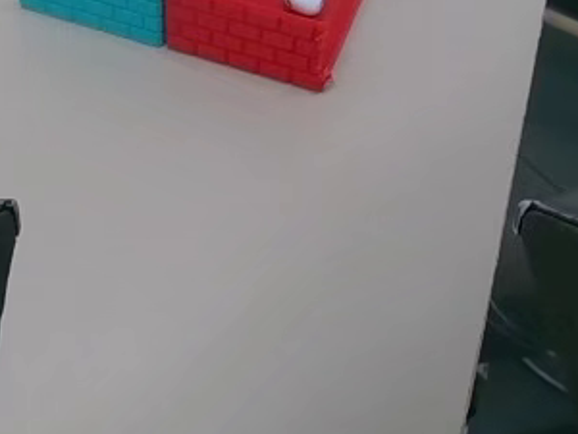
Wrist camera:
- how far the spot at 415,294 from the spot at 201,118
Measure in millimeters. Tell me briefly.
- Looks like 108 millimetres.
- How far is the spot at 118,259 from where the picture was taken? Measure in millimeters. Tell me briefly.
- Looks like 260 millimetres.
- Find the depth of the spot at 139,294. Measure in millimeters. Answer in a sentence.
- It's 254 millimetres away.
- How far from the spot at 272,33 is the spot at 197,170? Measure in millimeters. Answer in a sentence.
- They're about 64 millimetres apart.
